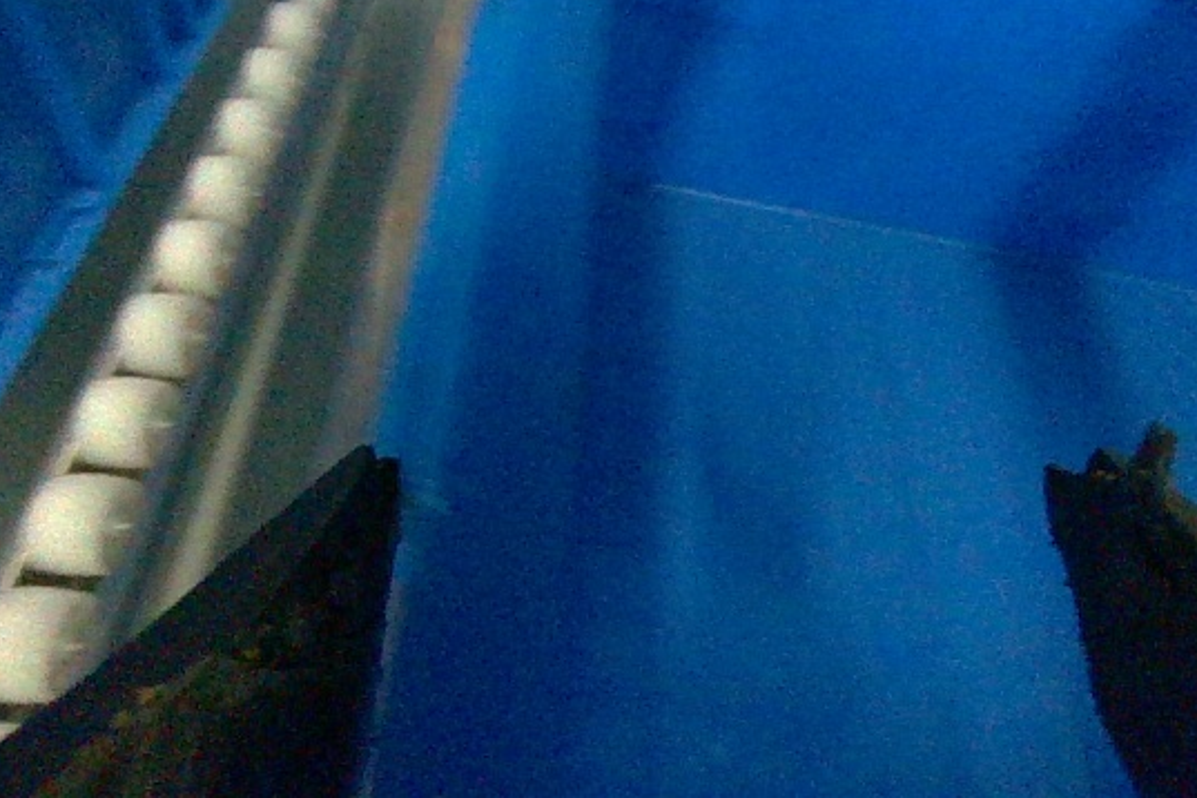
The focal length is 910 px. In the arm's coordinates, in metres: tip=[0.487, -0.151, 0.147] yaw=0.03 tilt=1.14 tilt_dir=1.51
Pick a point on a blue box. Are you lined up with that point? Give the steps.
Blue box: pixel (14, 16)
Where the gripper would land if it went straight down: (597, 722)
Gap right in the picture: about -0.186 m
Gap up in the picture: about 0.189 m
Picture right, in the arm's axes = (cos(yaw), sin(yaw)) = (cos(0.03), sin(0.03)) = (1.000, 0.030)
Picture up, in the arm's axes = (-sin(yaw), cos(yaw)) = (-0.030, 1.000)
Move = gap right * picture right + gap up * picture up = -0.186 * (1.000, 0.030) + 0.189 * (-0.030, 1.000) = (-0.192, 0.183) m
Goal = tip + move = (0.487, -0.151) + (-0.192, 0.183) = (0.295, 0.032) m
Distance to move = sqrt((-0.192)^2 + 0.183^2) = 0.265 m
Lined up (within 0.02 m)? 0.265 >= 0.02, so no
